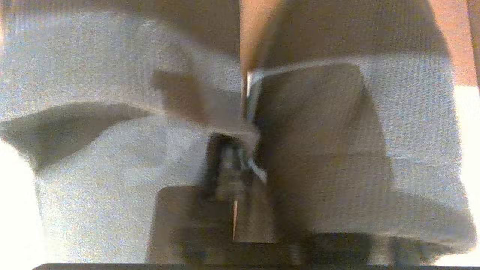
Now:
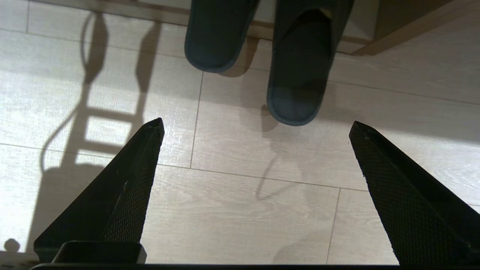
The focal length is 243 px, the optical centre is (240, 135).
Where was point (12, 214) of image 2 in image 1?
out of view
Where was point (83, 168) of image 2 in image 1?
out of view
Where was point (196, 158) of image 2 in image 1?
out of view
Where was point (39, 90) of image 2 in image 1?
out of view
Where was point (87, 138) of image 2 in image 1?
out of view
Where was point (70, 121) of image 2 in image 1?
out of view
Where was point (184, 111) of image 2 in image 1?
out of view
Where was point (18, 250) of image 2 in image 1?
out of view
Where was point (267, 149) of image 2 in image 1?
out of view
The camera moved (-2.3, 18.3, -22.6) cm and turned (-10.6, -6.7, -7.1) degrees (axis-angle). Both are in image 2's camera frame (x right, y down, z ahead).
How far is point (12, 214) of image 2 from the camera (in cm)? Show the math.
Match in image 1: out of view, so can't triangulate
Depth by eye ≈ 43.4 cm
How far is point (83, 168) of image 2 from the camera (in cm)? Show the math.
Match in image 1: out of view, so can't triangulate
Depth by eye ≈ 43.6 cm
